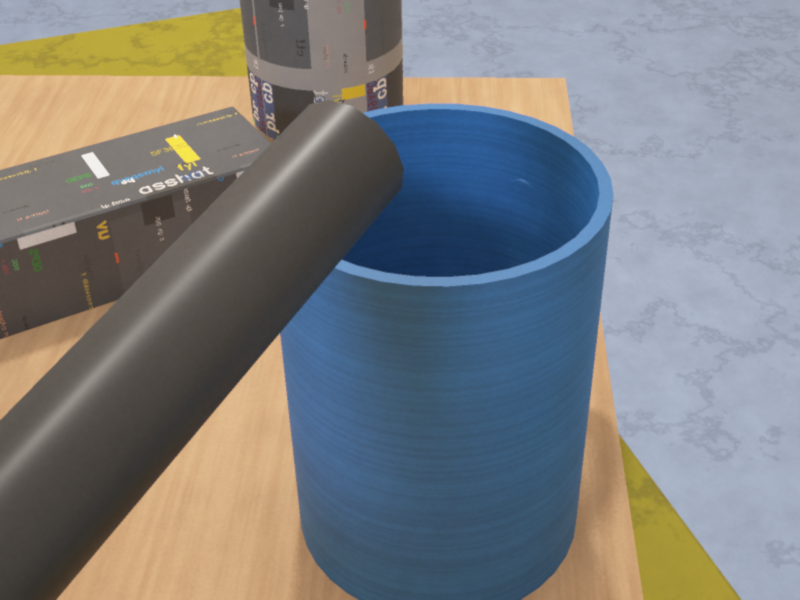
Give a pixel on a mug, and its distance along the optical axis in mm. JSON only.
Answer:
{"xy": [454, 366], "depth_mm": 226}

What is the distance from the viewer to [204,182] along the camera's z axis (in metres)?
0.38

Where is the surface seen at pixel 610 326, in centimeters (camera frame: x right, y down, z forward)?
(29.8, 3.8, 156.5)

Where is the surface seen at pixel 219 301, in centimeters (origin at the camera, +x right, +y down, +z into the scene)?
(-2.6, 0.0, 16.1)

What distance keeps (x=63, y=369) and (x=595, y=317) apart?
0.13 m

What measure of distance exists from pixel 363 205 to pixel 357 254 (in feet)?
0.36

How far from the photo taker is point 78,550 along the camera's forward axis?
5.66 inches

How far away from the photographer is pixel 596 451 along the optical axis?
0.32 meters

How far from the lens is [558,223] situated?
272mm

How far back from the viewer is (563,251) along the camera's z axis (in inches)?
8.74

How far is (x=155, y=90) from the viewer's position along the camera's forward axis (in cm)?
51.3

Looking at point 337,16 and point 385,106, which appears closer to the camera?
point 337,16

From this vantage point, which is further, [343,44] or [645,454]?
[645,454]

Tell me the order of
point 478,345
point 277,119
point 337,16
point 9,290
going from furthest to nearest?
point 277,119
point 337,16
point 9,290
point 478,345

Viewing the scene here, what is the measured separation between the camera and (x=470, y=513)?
0.832ft

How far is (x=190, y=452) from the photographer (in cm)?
32.5

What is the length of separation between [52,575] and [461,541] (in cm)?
13.4
